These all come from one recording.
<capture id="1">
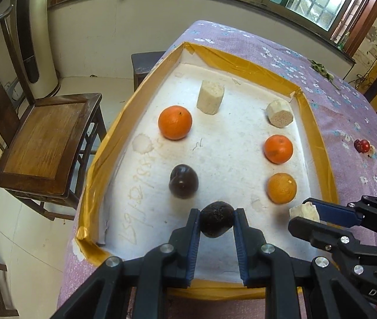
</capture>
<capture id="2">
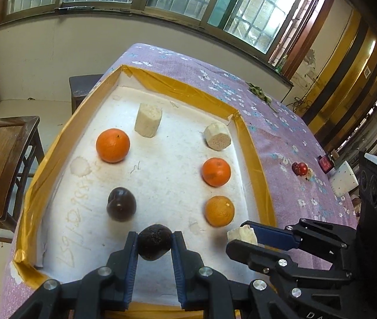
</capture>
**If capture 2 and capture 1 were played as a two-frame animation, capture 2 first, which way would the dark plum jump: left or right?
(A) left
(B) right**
B

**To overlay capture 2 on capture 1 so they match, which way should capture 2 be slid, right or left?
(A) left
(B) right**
B

